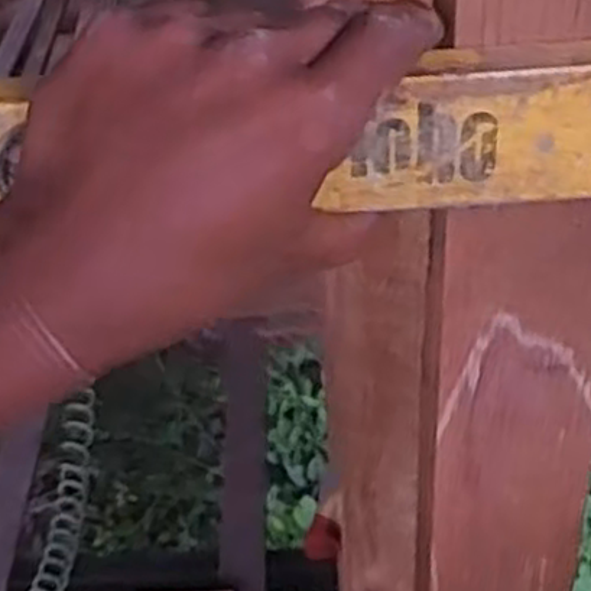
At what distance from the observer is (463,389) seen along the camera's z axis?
41.4 cm

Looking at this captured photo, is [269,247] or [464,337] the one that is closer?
[269,247]

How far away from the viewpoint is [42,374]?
281mm

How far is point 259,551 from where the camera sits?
2.043 metres

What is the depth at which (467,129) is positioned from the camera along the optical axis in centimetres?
31.6

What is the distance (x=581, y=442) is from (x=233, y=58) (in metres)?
0.250

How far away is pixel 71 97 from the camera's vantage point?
283mm

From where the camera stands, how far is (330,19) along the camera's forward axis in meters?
0.293

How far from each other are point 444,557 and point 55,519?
1820 mm

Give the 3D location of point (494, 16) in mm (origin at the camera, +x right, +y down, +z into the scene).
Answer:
(64, -89, 312)

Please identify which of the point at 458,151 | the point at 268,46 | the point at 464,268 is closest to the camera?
the point at 268,46

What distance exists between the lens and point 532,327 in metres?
0.395

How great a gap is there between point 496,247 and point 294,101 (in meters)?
0.135

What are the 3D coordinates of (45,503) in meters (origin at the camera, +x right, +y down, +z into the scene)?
(-0.533, 0.438, 2.193)

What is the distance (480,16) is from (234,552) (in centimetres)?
184.0

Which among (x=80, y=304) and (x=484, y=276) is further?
(x=484, y=276)

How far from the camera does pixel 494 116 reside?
313 mm

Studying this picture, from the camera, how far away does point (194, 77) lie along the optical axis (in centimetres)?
27.0

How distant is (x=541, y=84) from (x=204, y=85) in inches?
4.28

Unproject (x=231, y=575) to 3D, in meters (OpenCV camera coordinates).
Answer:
(-0.124, 0.541, 2.023)

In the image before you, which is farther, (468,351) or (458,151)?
(468,351)

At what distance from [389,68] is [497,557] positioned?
0.918 feet

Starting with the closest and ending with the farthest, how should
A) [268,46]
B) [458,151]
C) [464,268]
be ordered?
[268,46]
[458,151]
[464,268]
